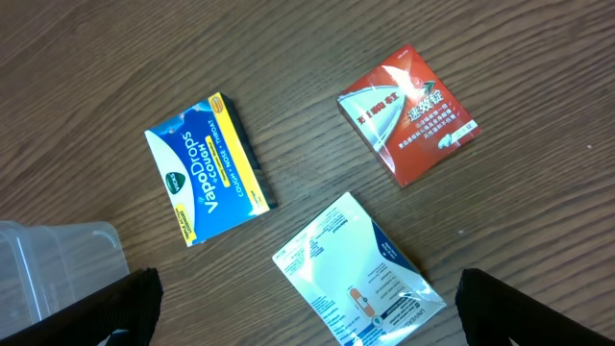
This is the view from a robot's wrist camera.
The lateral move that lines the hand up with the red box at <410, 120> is 7.9 cm to the right.
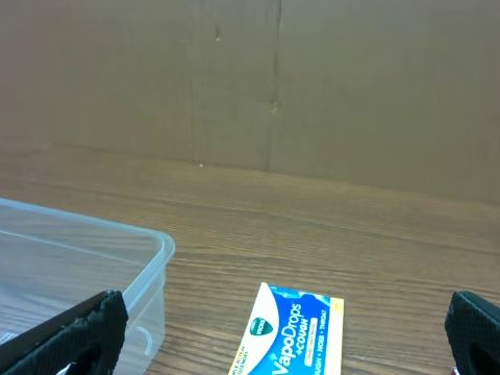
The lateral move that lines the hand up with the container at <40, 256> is 22.7 cm to the left.
